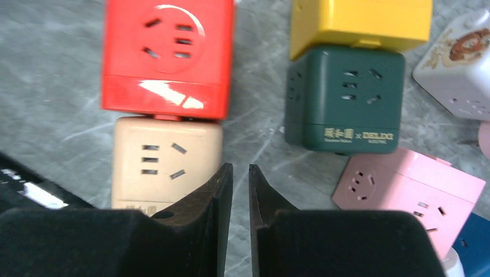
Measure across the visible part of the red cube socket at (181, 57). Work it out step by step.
Actual span: about 5.8 cm
Opposite edges: (104, 53), (231, 60)
Span in pixels = sqrt((231 - 104)^2 + (60 - 53)^2) = 127 px
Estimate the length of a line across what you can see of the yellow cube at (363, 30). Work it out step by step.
Actual span: about 7.6 cm
Opposite edges: (291, 30), (429, 30)
Span in pixels = 429 - 291 = 138 px
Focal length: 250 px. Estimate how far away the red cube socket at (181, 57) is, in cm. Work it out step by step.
Distance from the camera = focal length * actual span / span in pixels = 250 * 5.8 / 127 = 11.4 cm
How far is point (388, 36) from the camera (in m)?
0.12
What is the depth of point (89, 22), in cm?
16.5
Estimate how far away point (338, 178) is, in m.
0.21
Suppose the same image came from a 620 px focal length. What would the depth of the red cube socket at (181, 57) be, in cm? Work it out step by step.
Distance from the camera = focal length * actual span / span in pixels = 620 * 5.8 / 127 = 28.3 cm
